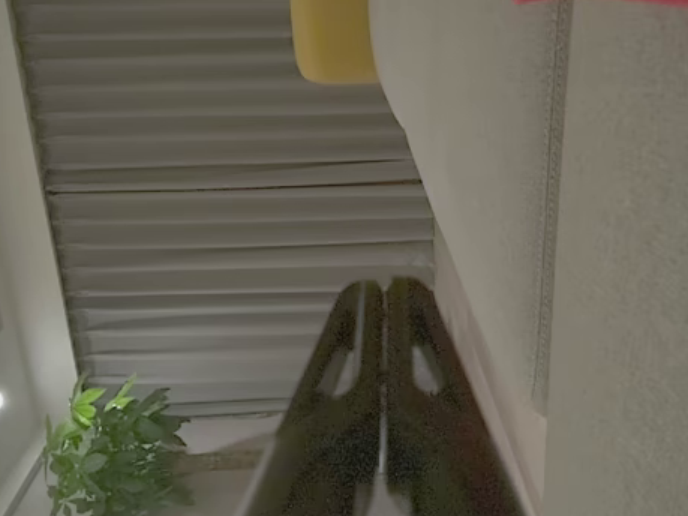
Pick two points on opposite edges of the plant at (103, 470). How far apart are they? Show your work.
True span ≈ 59.3 cm
Endpoints: (45, 478), (176, 462)
Apparent span = √((176 − 45)² + (478 − 462)²) = 132 px
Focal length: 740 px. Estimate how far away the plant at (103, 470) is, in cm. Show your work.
Distance = focal length × true span / apparent span = 740 × 59.3 / 132 = 332.4 cm
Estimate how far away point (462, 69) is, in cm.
72.3
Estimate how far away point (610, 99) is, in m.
0.298
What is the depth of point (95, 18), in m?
3.562
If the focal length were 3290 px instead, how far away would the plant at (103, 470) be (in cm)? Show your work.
Distance = focal length × true span / apparent span = 3290 × 59.3 / 132 = 1478.0 cm
